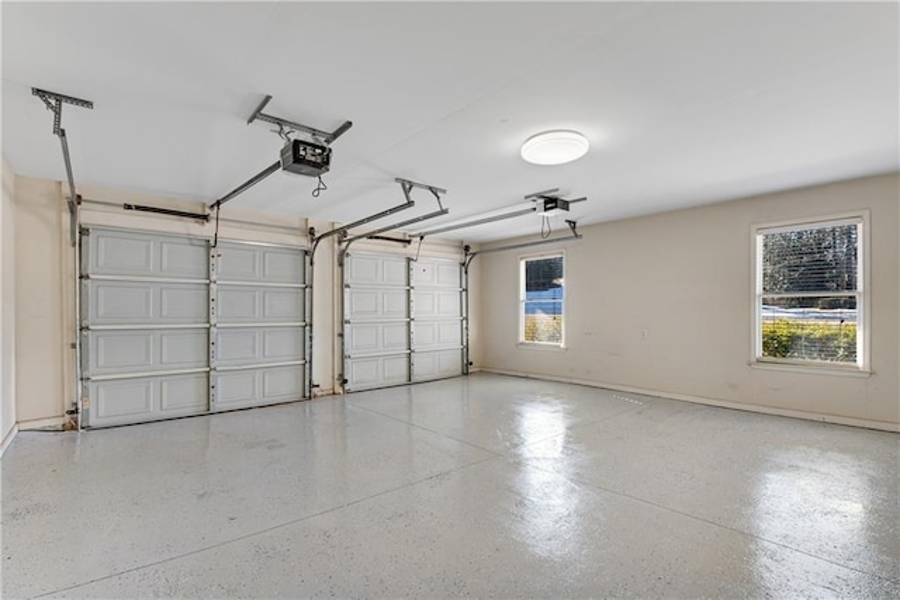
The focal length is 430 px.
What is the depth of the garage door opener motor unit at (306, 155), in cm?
285.0
